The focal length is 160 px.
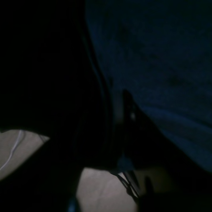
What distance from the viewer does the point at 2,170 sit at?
3.047 feet

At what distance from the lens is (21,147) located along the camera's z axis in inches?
36.22

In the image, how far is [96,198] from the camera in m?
1.064

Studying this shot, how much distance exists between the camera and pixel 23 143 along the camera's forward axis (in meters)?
0.916

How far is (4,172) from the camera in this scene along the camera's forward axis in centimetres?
93.5

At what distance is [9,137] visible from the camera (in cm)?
88.9

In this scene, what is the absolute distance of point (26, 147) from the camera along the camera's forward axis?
92.5 centimetres
